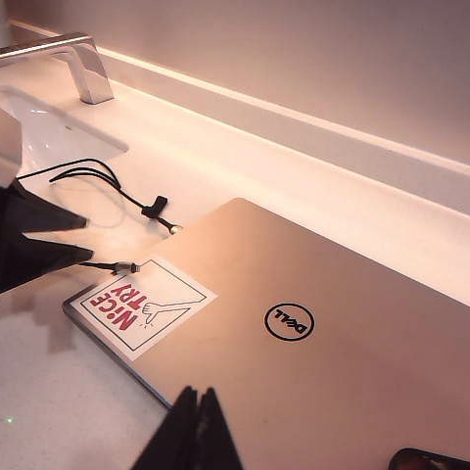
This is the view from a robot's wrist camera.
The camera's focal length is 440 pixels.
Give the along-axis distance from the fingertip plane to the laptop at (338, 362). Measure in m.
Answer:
0.172 m.
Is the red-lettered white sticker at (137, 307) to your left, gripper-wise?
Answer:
Yes.
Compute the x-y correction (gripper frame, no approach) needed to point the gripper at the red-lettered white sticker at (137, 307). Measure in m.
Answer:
Left by 0.085 m; down by 0.170 m.
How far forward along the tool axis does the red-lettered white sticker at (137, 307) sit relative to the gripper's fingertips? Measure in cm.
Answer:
22.5 cm.
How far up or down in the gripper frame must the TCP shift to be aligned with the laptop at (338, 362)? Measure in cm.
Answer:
Down by 17.3 cm.
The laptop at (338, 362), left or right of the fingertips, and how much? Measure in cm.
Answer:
Right by 7.6 cm.
